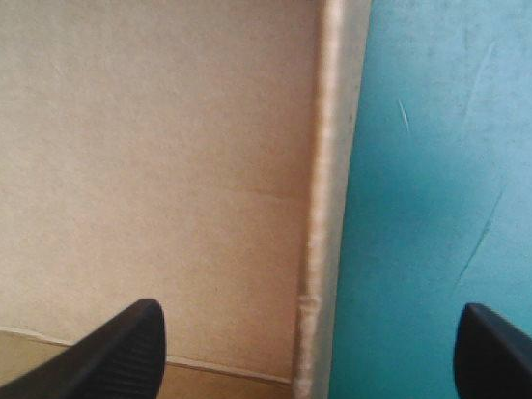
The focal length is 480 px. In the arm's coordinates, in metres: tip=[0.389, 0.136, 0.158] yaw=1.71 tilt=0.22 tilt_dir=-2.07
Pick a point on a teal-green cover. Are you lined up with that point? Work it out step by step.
Teal-green cover: at (461, 145)
Spot straight below the gripper: (340, 249)
Offset right in the image ≈ 0.042 m
Offset up in the image ≈ 0.044 m
Image right, in the arm's axes = (cos(yaw), sin(yaw)) = (cos(1.71), sin(1.71)) = (-0.139, 0.990)
Image up, in the arm's axes = (-sin(yaw), cos(yaw)) = (-0.990, -0.139)
Move = offset right * image right + offset up * image up = 0.042 * (-0.139, 0.990) + 0.044 * (-0.990, -0.139) = (-0.049, 0.035) m
New position = tip + move = (0.389, 0.136) + (-0.049, 0.035) = (0.340, 0.171) m
Length of the move = sqrt((-0.049)^2 + 0.035^2) = 0.060 m
Lined up (within 0.02 m)? 0.060 >= 0.02, so no
